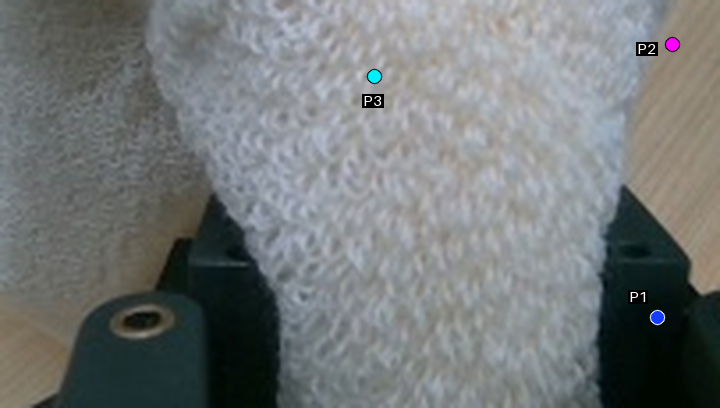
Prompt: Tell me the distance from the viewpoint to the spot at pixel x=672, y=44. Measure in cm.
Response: Depth: 33 centimeters.

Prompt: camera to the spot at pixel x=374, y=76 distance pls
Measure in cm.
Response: 7 centimeters.

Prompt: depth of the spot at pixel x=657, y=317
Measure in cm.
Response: Estimated at 8 centimeters.

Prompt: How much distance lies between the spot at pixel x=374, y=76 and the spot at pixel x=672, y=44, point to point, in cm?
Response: 30 centimeters

